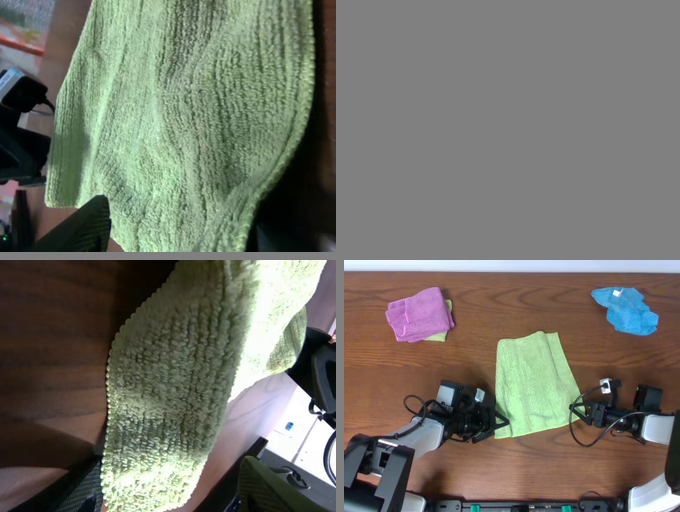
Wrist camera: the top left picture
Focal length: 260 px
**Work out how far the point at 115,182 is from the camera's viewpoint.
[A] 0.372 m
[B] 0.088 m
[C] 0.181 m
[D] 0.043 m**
C

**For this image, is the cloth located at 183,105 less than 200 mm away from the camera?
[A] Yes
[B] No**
A

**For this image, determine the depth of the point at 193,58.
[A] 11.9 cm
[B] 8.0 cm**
A

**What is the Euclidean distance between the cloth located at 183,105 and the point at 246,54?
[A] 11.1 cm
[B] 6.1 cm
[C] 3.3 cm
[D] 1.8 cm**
C

